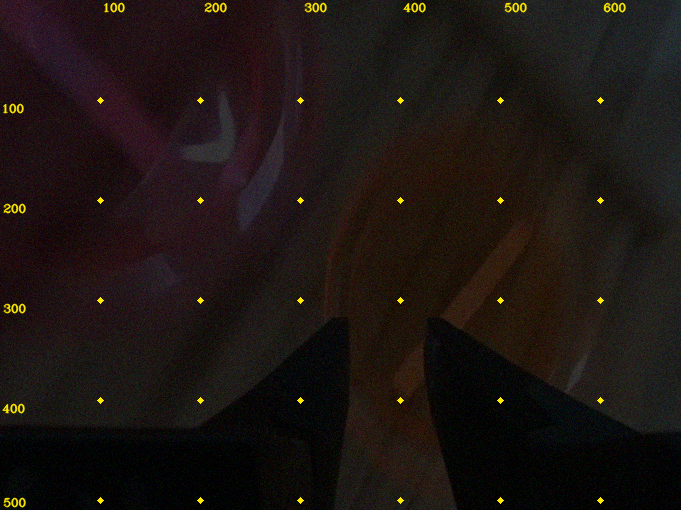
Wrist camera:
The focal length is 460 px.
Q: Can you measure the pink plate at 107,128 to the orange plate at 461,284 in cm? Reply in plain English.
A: Between the pink plate at 107,128 and the orange plate at 461,284, the distance is 15.8 cm.
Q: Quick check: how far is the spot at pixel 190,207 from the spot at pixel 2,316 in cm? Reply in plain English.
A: The vector from the spot at pixel 190,207 to the spot at pixel 2,316 has a length of 6.3 cm.
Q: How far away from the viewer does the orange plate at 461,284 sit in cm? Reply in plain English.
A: The orange plate at 461,284 is at a depth of 21.7 cm.
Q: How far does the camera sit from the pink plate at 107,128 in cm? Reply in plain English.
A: The distance between the lens and the pink plate at 107,128 is 14.7 cm.
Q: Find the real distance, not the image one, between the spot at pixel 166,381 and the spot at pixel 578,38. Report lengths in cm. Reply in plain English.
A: Straight-line distance, the spot at pixel 166,381 to the spot at pixel 578,38: 28.8 cm.
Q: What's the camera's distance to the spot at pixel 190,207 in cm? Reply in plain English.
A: From the viewpoint of this photo, the spot at pixel 190,207 is 15.8 cm away.
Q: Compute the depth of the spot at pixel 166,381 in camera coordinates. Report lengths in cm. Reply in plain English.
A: Seen from the camera, the spot at pixel 166,381 lies at a depth of 15.5 cm.
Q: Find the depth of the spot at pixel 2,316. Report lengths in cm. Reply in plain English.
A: Looking through the camera, the spot at pixel 2,316 is about 13.5 cm away.
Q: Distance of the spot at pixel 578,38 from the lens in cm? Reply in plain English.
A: Along the camera's viewing axis, the spot at pixel 578,38 is 27.0 cm out.
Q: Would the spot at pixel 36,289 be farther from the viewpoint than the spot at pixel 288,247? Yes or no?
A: No
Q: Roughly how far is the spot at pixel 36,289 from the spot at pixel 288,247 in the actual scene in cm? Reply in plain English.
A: The vector from the spot at pixel 36,289 to the spot at pixel 288,247 has a length of 8.2 cm.
